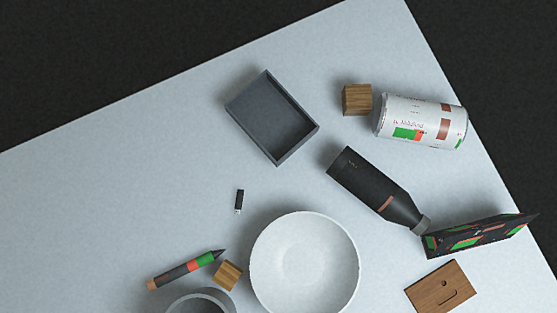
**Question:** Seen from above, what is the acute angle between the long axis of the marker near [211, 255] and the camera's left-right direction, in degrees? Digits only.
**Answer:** 25

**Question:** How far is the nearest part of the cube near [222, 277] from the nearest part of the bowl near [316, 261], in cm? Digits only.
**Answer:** 1.8

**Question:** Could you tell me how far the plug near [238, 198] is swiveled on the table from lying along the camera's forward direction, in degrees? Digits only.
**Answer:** 8

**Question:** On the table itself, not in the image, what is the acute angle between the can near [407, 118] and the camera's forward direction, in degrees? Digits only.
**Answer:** 79

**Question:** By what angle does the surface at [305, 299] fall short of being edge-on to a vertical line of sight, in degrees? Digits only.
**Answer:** 49

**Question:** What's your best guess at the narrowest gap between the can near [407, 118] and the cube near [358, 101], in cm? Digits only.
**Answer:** 0.8

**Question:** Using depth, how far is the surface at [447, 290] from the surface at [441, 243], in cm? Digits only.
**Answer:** 10.4

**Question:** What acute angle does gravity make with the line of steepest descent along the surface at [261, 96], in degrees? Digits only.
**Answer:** 90

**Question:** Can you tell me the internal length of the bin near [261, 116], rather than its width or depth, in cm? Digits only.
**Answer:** 11.1

